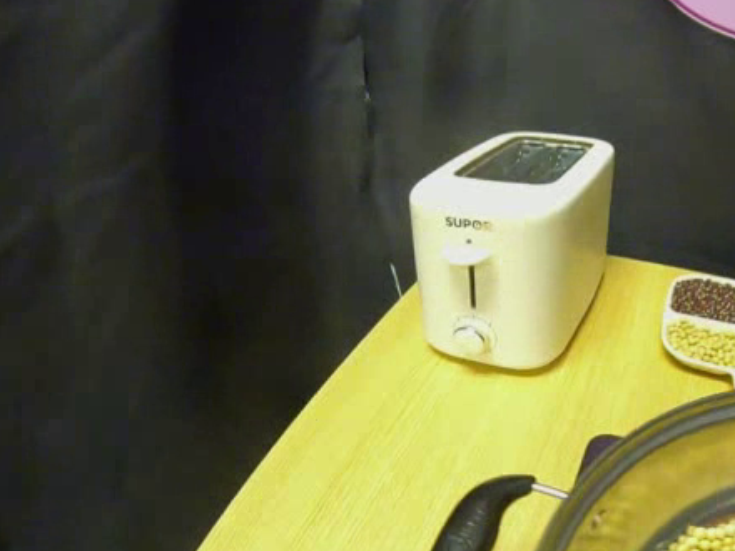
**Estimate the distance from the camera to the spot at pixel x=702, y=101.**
roughly 450mm

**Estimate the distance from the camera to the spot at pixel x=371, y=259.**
roughly 724mm

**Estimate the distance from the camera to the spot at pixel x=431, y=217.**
roughly 396mm

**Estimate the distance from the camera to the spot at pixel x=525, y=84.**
roughly 560mm

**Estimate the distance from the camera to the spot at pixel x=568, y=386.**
roughly 395mm

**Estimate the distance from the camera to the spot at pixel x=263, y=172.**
roughly 600mm

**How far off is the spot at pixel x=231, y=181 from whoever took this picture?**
roughly 574mm

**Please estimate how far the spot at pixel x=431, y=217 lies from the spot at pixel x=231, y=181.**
roughly 278mm

